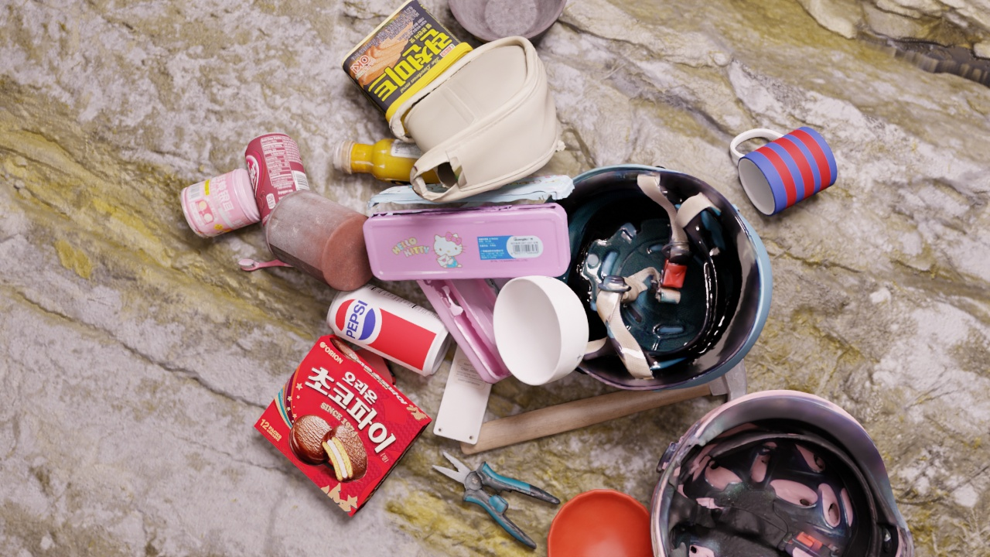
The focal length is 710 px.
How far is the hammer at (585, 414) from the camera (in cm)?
79.8
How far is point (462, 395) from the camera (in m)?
0.81
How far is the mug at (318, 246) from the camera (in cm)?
80.7
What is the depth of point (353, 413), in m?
0.79
